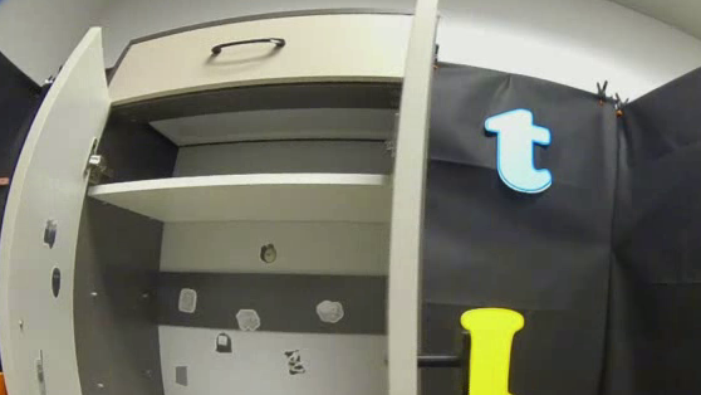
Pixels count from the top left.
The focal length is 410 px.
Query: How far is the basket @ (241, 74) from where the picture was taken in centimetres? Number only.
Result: Basket not visible
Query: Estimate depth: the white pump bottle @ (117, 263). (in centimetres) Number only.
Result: Can't see any white pump bottle
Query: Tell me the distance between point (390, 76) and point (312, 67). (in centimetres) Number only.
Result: 10.6
